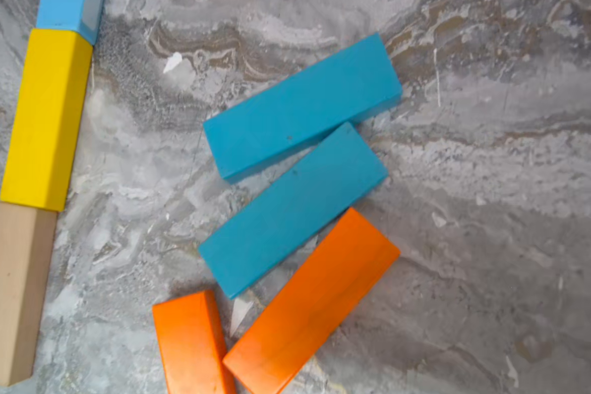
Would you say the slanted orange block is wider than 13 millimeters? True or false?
true

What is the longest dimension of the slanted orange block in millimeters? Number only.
90

